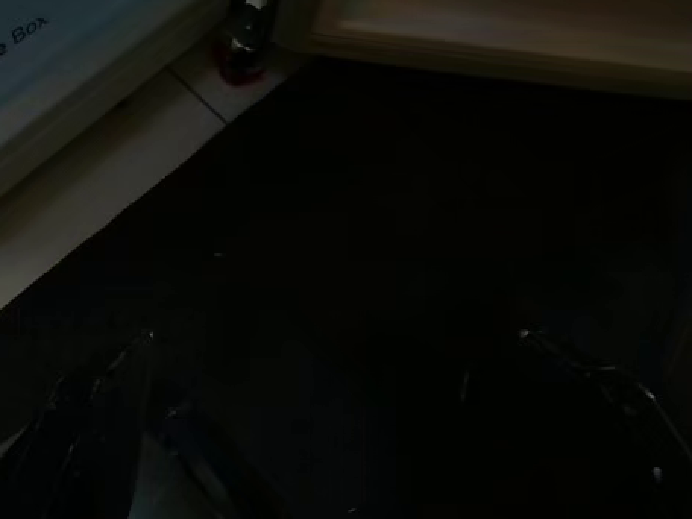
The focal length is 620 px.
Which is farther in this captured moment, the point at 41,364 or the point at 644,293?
the point at 644,293

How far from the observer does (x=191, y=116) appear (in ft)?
1.607

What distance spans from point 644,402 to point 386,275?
39.8 cm

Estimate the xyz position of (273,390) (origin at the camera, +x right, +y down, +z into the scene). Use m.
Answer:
(-0.051, 0.091, 0.423)

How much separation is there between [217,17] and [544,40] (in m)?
0.252

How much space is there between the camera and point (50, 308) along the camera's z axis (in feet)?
1.322

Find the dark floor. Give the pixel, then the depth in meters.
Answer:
[422,301], 0.476 meters

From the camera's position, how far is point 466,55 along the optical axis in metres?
0.494

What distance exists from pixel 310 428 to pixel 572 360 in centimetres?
35.2

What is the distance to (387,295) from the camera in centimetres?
47.1

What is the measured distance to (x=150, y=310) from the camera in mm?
422

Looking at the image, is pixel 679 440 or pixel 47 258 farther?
pixel 47 258

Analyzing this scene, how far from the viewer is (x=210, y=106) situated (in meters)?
0.498

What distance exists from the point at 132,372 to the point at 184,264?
36.5 centimetres

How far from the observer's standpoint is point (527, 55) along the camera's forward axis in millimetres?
501

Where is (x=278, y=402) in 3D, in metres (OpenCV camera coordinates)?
(-0.047, 0.099, 0.421)

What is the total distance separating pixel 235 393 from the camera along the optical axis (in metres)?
0.416

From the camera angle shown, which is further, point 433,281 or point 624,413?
point 433,281
